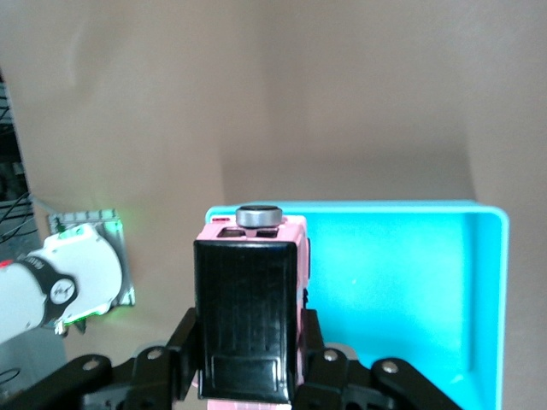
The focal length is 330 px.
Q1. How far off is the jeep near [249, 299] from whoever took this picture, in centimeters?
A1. About 13.5 centimeters

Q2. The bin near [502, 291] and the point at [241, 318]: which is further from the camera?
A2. The bin near [502, 291]

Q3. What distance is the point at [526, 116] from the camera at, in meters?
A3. About 0.347 meters

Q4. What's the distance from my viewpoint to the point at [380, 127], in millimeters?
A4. About 407 millimeters

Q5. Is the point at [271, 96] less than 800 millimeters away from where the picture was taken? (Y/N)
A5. Y

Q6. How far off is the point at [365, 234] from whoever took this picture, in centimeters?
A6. About 43.5 centimeters

